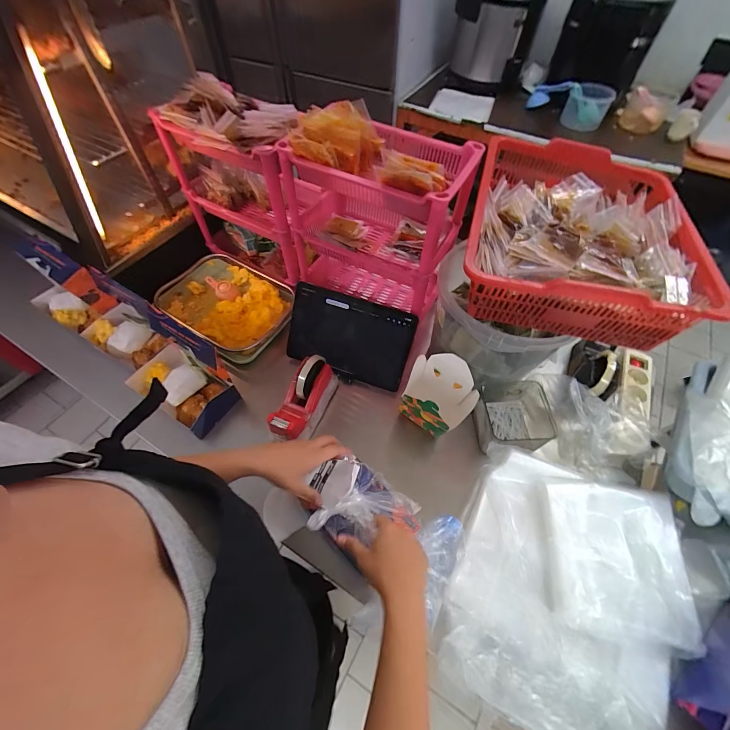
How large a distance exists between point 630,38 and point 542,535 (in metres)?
2.08

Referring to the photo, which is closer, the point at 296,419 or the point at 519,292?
the point at 519,292

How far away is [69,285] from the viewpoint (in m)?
0.69

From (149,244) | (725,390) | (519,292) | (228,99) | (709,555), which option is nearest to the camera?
(519,292)

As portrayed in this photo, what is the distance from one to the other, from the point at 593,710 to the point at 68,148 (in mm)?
1090

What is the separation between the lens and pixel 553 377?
667 millimetres

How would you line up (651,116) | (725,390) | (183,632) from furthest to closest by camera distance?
(651,116)
(725,390)
(183,632)

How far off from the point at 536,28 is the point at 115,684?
261.0 cm

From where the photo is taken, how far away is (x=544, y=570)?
0.51 metres

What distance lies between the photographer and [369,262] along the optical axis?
66.5cm

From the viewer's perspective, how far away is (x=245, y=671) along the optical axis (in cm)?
18.9

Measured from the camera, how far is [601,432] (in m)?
0.59

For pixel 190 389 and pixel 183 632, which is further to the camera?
pixel 190 389

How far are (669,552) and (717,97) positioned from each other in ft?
6.63

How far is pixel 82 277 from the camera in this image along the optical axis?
687mm

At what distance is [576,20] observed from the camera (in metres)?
1.45

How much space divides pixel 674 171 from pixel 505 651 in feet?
5.85

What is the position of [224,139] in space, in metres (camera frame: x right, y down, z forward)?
(-0.258, -0.413, 0.606)

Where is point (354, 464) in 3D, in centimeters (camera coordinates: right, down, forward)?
(-1.7, 16.2, 53.9)

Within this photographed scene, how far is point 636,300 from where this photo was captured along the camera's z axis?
1.281 ft

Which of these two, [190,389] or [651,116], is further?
[651,116]

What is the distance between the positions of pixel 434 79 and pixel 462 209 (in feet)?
6.24

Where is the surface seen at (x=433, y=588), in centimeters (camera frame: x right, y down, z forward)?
(8.9, 29.2, 43.3)
